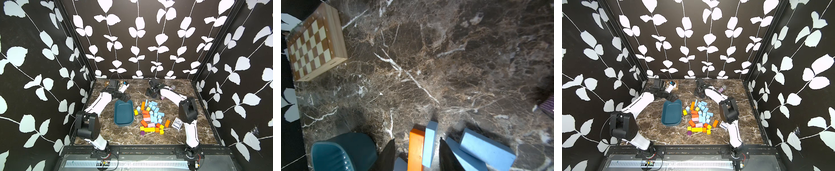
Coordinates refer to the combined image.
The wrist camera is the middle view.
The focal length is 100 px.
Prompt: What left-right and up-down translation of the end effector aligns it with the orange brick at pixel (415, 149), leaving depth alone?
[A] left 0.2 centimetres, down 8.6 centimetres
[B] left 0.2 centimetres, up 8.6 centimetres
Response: A

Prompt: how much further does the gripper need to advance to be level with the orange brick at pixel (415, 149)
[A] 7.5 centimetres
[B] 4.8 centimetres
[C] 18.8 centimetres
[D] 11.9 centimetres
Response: B

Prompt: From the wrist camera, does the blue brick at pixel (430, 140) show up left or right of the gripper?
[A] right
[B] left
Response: A

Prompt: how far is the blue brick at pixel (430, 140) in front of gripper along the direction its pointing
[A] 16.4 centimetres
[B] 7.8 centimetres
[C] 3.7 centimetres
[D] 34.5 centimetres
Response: C

